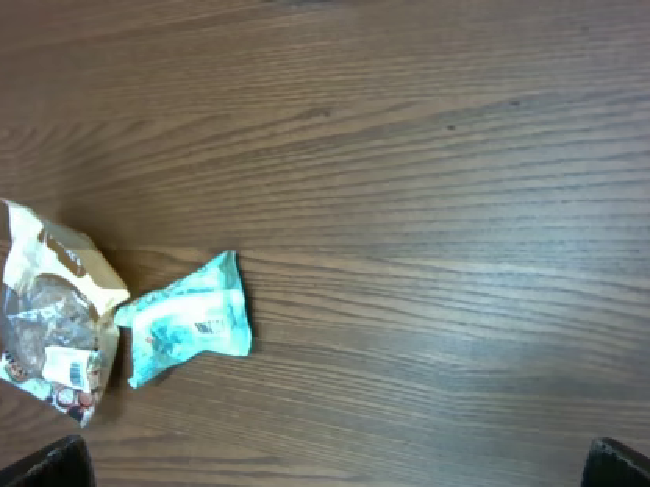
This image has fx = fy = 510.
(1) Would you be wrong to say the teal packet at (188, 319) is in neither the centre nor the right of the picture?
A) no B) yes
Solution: A
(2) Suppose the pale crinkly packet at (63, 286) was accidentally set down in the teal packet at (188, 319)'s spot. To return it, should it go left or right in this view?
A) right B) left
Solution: B
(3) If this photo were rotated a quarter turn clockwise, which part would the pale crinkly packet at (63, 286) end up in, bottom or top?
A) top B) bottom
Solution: A
